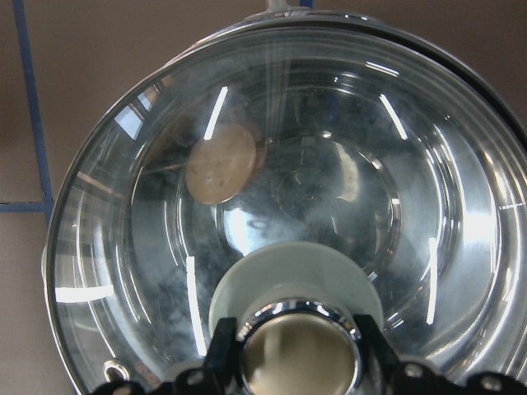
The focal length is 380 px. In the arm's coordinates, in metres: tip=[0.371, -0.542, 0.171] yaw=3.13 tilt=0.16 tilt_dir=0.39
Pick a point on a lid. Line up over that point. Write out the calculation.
Lid: at (332, 131)
Spot straight below the gripper: (294, 337)
Offset right in the image ≈ 0.018 m
Offset up in the image ≈ 0.087 m
Image right, in the arm's axes = (cos(yaw), sin(yaw)) = (cos(3.13), sin(3.13)) = (-1.000, 0.012)
Image up, in the arm's axes = (-sin(yaw), cos(yaw)) = (-0.012, -1.000)
Move = offset right × image right + offset up × image up = 0.018 × (-1.000, 0.012) + 0.087 × (-0.012, -1.000) = (-0.019, -0.087) m
New position = tip + move = (0.371, -0.542) + (-0.019, -0.087) = (0.352, -0.629) m
Distance to move = √((-0.019)² + (-0.087)²) = 0.089 m
Lined up to begin with (within 0.02 m)? 0.089 ≥ 0.02, so no
